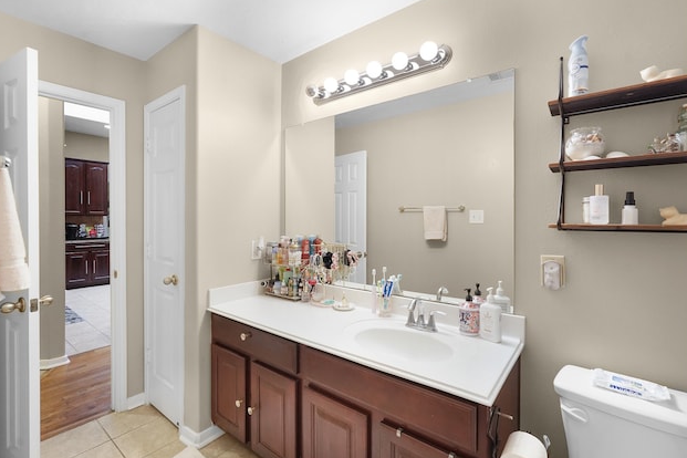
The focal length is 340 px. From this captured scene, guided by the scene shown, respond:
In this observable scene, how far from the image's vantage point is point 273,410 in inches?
63.7

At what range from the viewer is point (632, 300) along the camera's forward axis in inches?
48.3

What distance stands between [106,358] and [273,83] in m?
2.84

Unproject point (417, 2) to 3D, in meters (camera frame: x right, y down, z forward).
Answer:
(0.37, -1.13, 1.70)

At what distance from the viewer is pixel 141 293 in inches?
92.2

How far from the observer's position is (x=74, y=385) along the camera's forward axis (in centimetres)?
261

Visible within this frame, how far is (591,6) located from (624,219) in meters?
0.81

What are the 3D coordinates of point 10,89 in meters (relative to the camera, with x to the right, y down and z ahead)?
(-1.43, -0.60, 1.45)

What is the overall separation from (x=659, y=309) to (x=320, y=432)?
1333 millimetres

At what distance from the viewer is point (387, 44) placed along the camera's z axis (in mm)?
1824

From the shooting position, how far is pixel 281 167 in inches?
93.0

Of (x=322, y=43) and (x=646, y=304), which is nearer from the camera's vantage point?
(x=646, y=304)

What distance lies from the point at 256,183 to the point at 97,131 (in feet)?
16.9

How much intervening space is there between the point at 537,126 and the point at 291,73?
159cm

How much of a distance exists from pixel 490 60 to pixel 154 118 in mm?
2037

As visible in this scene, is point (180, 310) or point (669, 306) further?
point (180, 310)

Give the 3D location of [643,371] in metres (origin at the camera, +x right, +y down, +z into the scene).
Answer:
(1.06, 0.50, 1.21)

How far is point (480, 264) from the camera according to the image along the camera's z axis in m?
1.58

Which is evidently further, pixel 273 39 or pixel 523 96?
pixel 273 39

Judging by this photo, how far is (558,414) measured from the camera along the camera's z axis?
1.35 meters

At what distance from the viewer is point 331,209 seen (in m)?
2.12

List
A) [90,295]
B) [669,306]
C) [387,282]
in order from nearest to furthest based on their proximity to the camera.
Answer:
[669,306] < [387,282] < [90,295]

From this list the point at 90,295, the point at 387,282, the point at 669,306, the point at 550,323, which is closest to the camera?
the point at 669,306
